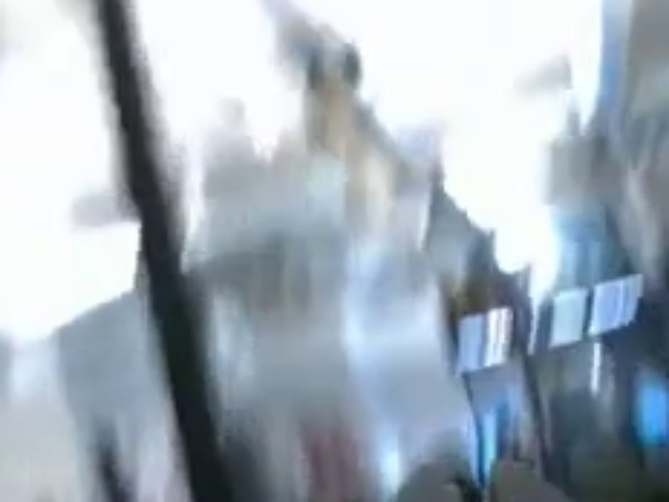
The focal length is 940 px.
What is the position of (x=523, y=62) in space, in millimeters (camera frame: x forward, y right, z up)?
(4173, 838, 828)

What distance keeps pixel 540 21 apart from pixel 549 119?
0.444 m

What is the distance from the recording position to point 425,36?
407.3 cm

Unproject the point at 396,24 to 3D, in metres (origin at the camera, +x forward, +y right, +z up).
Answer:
(4.031, 0.267, 0.946)

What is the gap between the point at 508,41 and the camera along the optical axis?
4.145 meters

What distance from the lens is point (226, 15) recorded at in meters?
3.745

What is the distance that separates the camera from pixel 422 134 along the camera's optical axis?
4.201 m

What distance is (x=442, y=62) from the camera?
4.134m

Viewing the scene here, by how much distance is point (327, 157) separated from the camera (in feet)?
13.449

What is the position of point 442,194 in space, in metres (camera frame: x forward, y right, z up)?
(4.181, 0.485, 0.244)

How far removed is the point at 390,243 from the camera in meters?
4.079

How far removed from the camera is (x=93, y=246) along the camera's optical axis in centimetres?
375.9

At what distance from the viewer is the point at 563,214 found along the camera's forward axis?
4.299 metres
